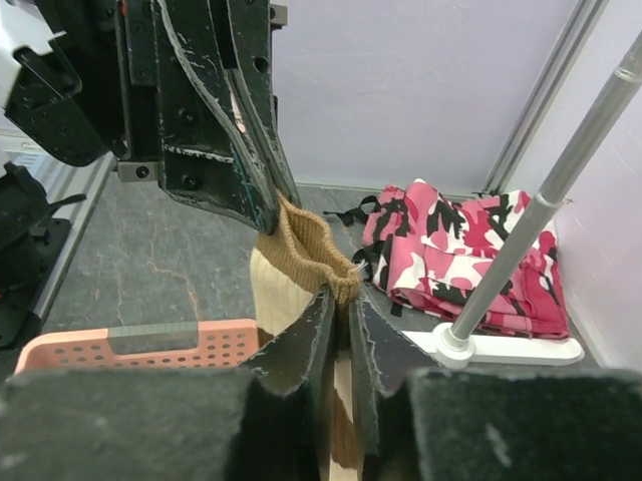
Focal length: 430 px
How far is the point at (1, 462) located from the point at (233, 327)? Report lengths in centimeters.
About 41.4 cm

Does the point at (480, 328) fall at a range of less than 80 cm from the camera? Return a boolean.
True

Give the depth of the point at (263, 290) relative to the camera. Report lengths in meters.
About 0.172 m

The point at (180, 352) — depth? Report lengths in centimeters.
About 44.0 cm

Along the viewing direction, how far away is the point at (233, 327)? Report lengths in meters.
About 0.434 m

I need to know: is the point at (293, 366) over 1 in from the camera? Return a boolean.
True

